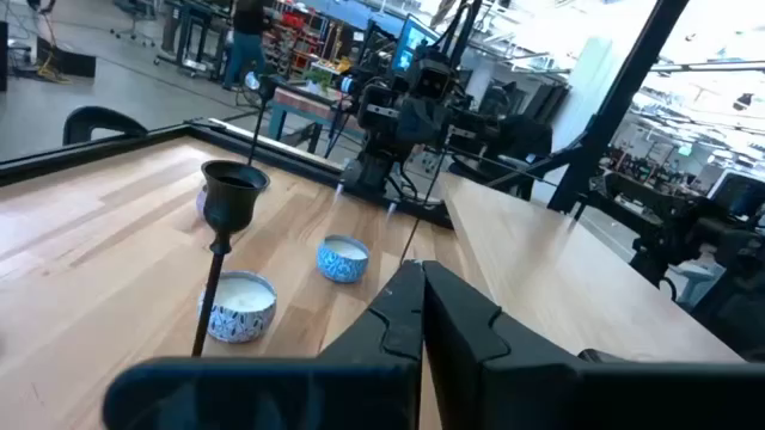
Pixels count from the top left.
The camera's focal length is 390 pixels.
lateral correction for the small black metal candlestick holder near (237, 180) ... Left
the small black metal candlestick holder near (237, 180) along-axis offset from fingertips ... 0.098 m
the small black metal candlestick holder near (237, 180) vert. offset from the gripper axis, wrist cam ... 0.005 m up
